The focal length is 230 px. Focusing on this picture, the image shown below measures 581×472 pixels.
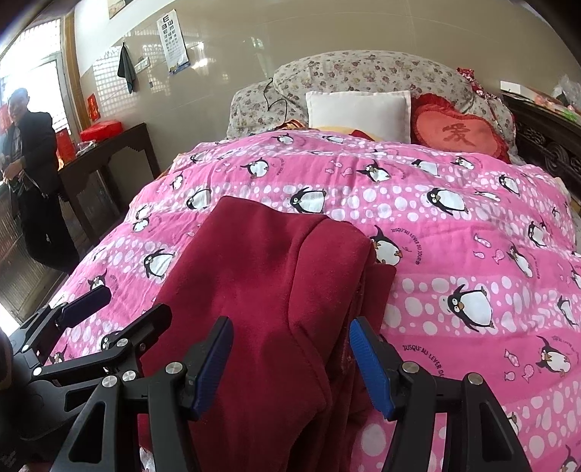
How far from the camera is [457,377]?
124mm

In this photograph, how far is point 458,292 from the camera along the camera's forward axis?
0.181 m

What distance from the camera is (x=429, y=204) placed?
25.4 cm

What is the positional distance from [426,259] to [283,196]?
0.213 meters

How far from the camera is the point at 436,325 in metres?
0.165

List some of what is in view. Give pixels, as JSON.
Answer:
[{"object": "person", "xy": [31, 175]}]

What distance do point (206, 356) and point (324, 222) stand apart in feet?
0.548

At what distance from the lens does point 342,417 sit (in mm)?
107

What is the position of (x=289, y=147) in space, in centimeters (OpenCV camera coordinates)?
(-0.2, -17.7, 44.2)

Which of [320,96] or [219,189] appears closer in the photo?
[219,189]

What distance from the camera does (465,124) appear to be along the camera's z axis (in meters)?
0.625

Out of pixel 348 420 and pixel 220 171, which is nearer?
pixel 348 420

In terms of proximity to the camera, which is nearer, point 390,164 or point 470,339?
point 470,339

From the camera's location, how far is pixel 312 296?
14.4 centimetres

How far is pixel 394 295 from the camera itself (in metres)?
0.199

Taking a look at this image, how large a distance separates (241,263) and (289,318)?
8.2 cm

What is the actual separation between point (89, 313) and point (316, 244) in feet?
0.675

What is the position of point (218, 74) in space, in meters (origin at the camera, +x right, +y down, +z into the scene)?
(-0.424, -0.996, 1.131)
